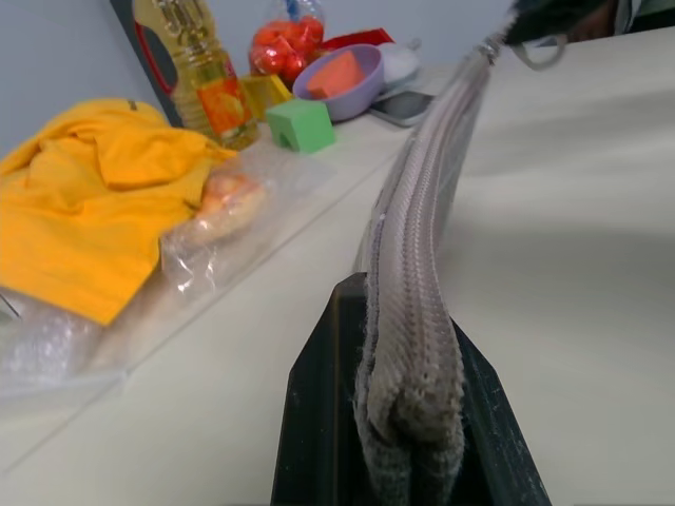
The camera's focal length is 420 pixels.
**Please identify which of the spot at pixel (242, 137) and the spot at pixel (290, 264) is nearest the camera.**
Between the spot at pixel (242, 137) and the spot at pixel (290, 264), the one that comes first in depth is the spot at pixel (290, 264).

**Can you see whether the spot at pixel (369, 275) or the spot at pixel (152, 333) is farther from the camera?**
From the camera's viewpoint, the farther of the spot at pixel (369, 275) and the spot at pixel (152, 333) is the spot at pixel (152, 333).

**What is the distance between the camera and the spot at pixel (345, 62) in inches? Roughly is fine.**
The distance between the lens and the spot at pixel (345, 62) is 24 in.

**i need the depth for the spot at pixel (118, 420)
(in inches) Roughly is fine.**
The distance from the camera to the spot at pixel (118, 420) is 9 in.

**Between the spot at pixel (118, 420) and the spot at pixel (494, 409), what's the distance in inches? Roughly is fine.**
The Euclidean distance from the spot at pixel (118, 420) to the spot at pixel (494, 409) measures 9 in.

**Please verify whether the lens is less than 1 in from the spot at pixel (494, 409). Return a boolean.**
False

**Please give distance of the spot at pixel (242, 137) from the spot at pixel (369, 275). (in inches) Roughly is fine.**
The distance from the spot at pixel (242, 137) to the spot at pixel (369, 275) is 23 in.

